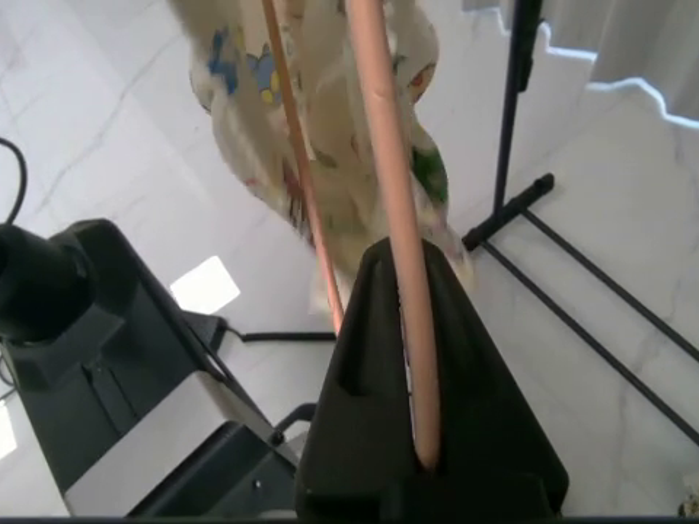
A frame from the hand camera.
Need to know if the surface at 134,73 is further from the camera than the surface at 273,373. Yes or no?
yes
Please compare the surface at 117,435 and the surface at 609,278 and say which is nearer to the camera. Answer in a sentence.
For the surface at 117,435 versus the surface at 609,278, closer to the camera is the surface at 117,435.
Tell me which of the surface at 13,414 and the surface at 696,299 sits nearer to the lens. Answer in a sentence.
Measured from the camera, the closer of the surface at 13,414 and the surface at 696,299 is the surface at 696,299.
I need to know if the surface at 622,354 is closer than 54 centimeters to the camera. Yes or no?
no
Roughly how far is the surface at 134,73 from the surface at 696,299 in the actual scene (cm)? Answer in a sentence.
The actual distance between the surface at 134,73 and the surface at 696,299 is close to 198.5 centimeters.
